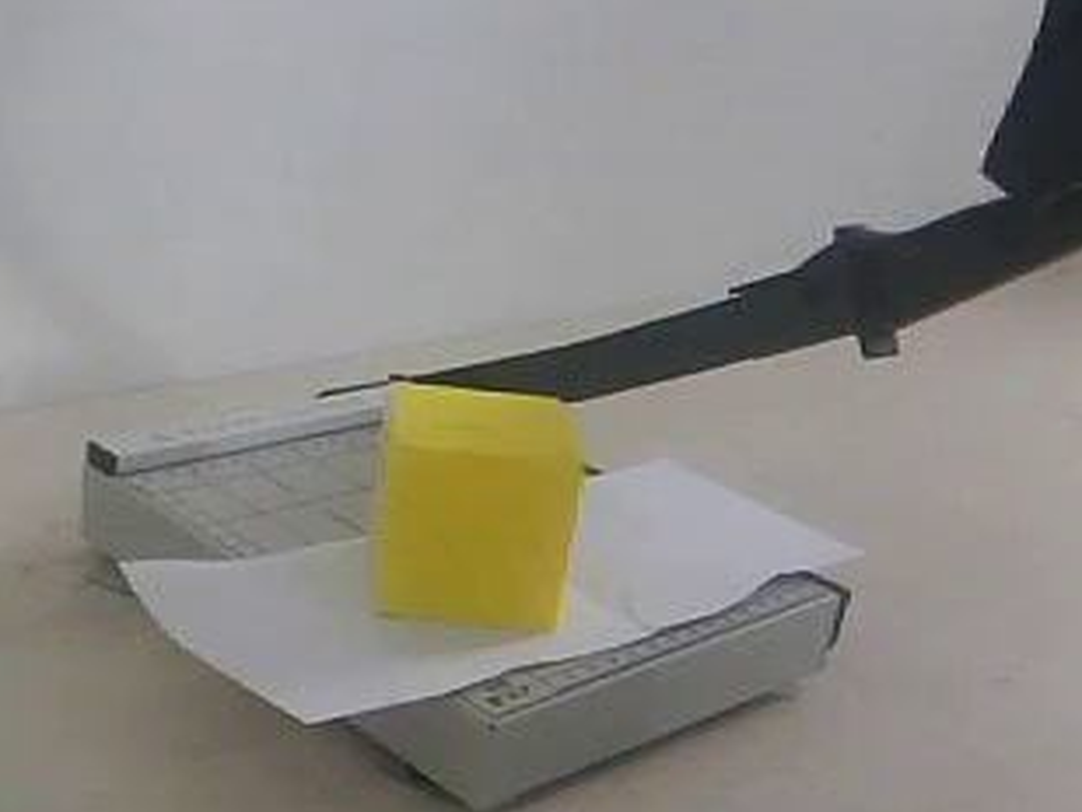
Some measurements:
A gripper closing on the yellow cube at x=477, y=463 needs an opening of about 6.4 cm.
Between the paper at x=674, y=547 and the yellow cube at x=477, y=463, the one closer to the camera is the yellow cube.
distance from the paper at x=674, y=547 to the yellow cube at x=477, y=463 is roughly 12.5 cm
